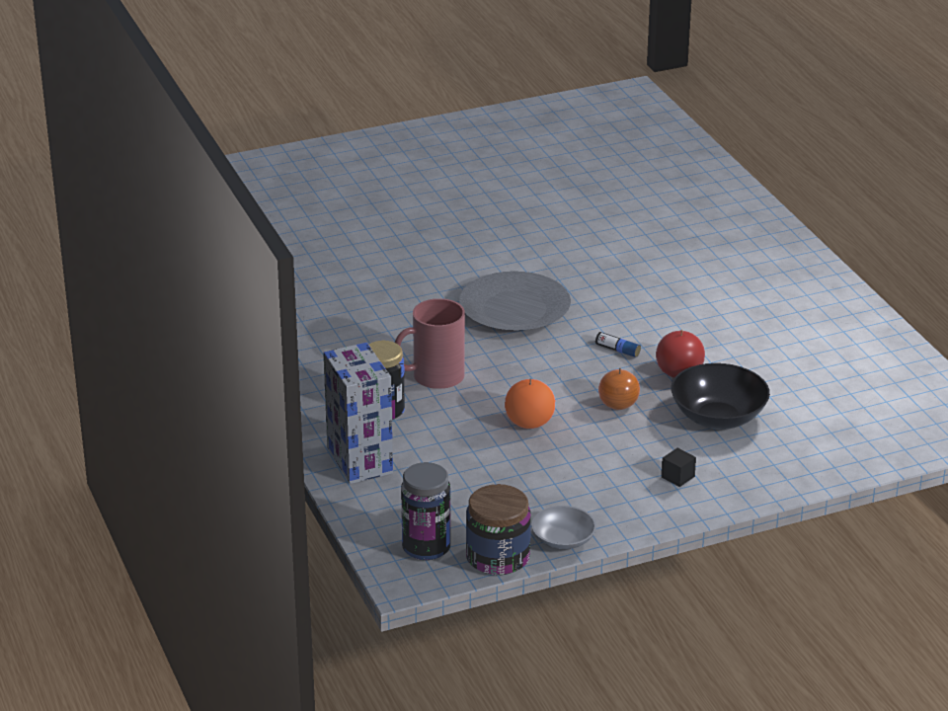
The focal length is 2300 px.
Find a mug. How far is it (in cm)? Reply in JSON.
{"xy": [437, 343], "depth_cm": 344.3}
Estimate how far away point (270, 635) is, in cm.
314.2
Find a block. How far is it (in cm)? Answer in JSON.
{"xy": [678, 467], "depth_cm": 326.5}
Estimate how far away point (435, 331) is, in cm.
343.1
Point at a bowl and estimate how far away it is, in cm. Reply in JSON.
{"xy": [720, 395], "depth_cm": 346.0}
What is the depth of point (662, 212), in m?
3.937
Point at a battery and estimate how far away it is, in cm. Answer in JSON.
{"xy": [617, 344], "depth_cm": 356.1}
